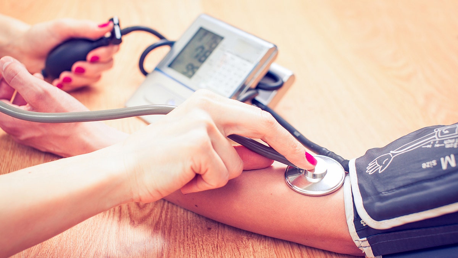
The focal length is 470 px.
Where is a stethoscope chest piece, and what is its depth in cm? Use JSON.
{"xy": [316, 177], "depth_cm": 35.3}
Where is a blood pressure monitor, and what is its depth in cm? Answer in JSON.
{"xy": [207, 65], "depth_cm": 46.8}
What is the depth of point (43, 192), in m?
0.292
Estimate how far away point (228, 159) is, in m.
0.318
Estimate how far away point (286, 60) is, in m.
0.543
